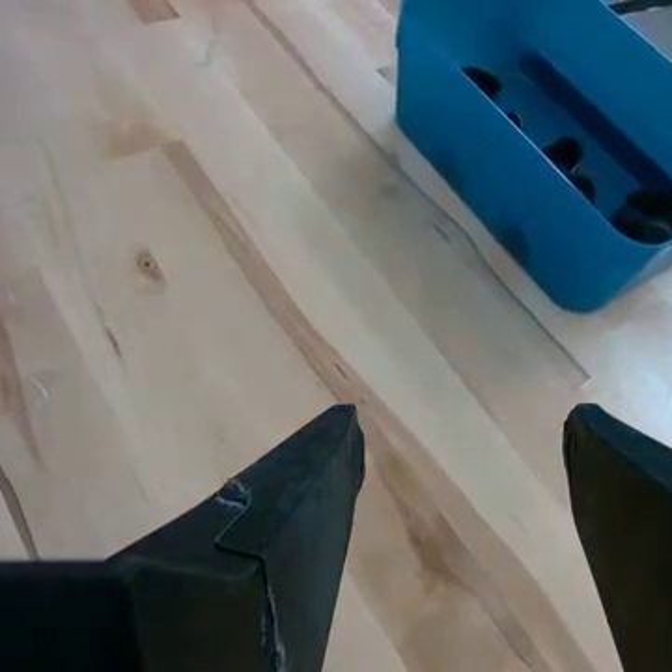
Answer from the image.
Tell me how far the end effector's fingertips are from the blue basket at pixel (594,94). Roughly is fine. 33 cm
